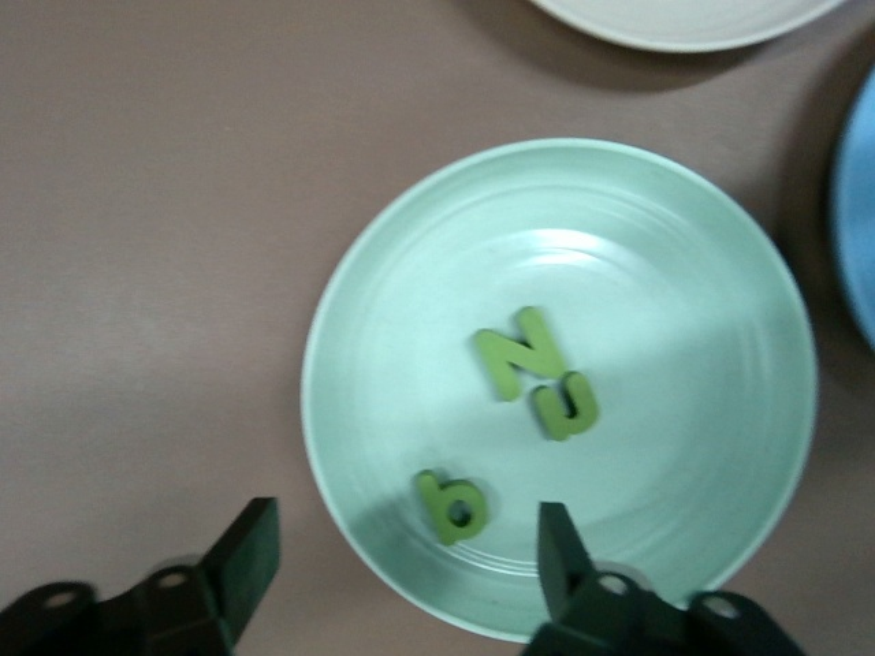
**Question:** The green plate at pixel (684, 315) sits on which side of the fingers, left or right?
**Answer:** right

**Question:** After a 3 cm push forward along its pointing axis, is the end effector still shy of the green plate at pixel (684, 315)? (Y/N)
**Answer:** Y

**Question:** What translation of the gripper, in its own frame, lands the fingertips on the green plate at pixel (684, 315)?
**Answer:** right 11.0 cm, up 6.5 cm, forward 6.0 cm

